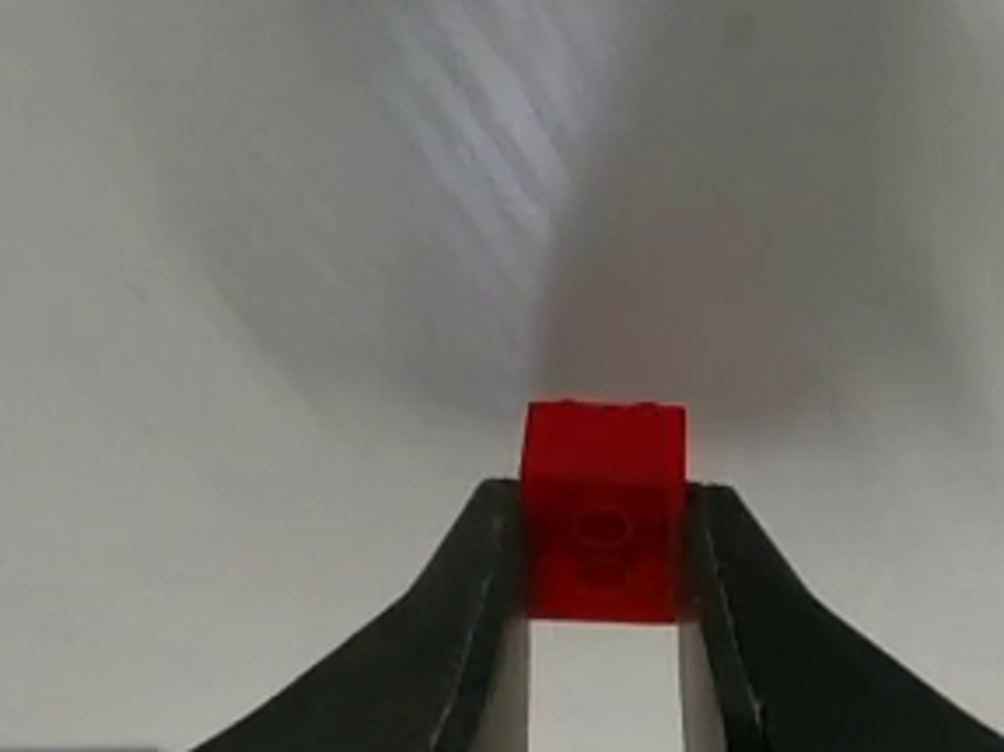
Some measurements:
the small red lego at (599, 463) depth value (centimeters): 13
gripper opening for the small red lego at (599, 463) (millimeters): 15
